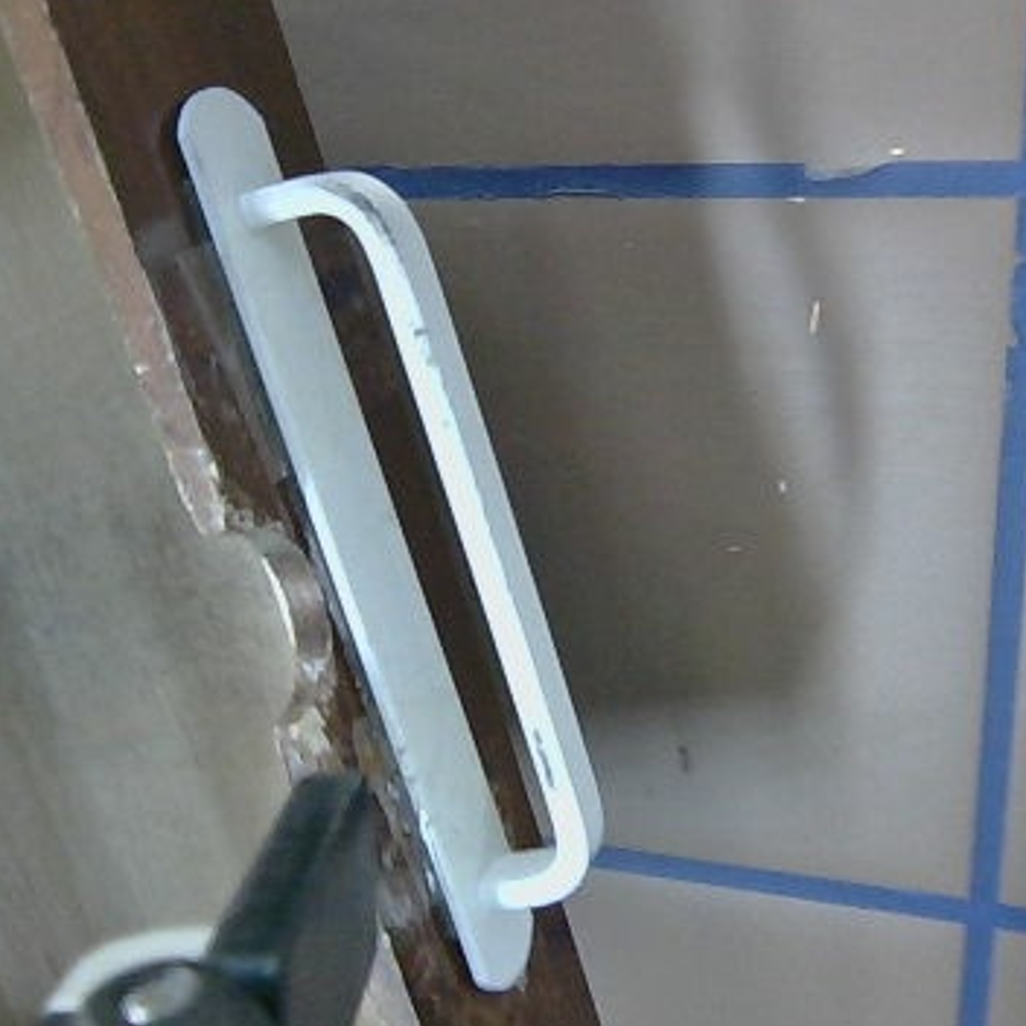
how wide would u say the handle located at x=252, y=208 is
(Unit: mm)
About 39 millimeters.
What depth does the camera see the handle located at x=252, y=208 at (mm)?
About 268 millimeters.
I'm curious how long the handle located at x=252, y=208 is. (Unit: mm)
About 162 millimeters.
